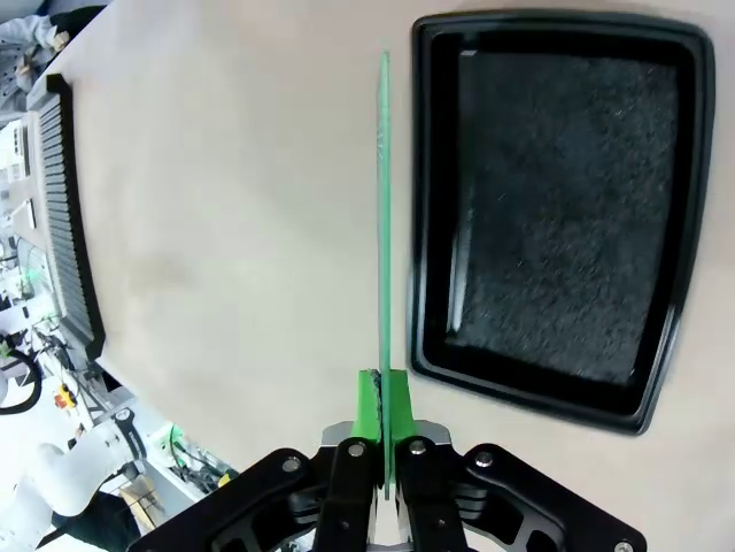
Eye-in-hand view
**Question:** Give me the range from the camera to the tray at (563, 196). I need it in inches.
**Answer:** approximately 6.9 inches

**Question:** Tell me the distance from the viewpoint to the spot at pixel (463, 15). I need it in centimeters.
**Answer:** approximately 15.5 centimeters

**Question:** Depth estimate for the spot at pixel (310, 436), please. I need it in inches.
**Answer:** approximately 14.0 inches

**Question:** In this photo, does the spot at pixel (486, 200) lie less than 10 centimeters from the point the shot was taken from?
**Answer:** nope

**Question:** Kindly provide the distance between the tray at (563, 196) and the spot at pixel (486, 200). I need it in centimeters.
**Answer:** approximately 4.0 centimeters

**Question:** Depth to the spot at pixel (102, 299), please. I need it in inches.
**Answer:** approximately 22.5 inches

